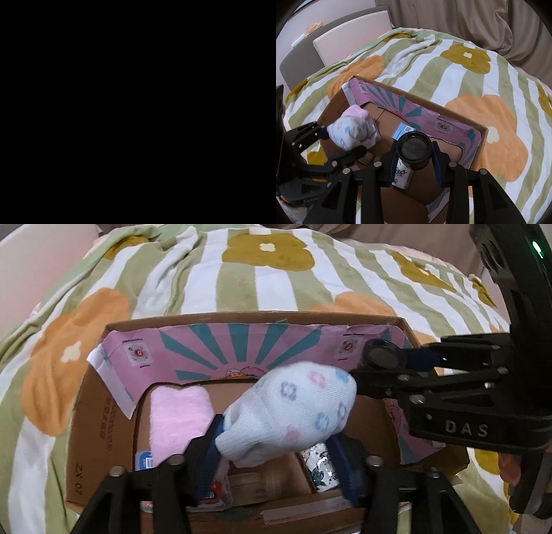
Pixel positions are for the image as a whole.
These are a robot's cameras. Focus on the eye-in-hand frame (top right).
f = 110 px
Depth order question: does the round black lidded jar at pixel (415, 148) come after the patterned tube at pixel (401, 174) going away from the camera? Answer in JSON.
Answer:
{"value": false}
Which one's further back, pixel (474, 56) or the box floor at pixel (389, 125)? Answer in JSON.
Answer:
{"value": "pixel (474, 56)"}
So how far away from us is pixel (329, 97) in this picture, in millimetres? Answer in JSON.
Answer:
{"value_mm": 316}
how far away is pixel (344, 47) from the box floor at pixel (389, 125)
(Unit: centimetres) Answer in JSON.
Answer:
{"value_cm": 71.6}
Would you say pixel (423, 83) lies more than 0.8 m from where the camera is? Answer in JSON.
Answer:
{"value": false}
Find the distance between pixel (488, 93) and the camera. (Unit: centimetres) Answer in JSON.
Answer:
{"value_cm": 26.4}
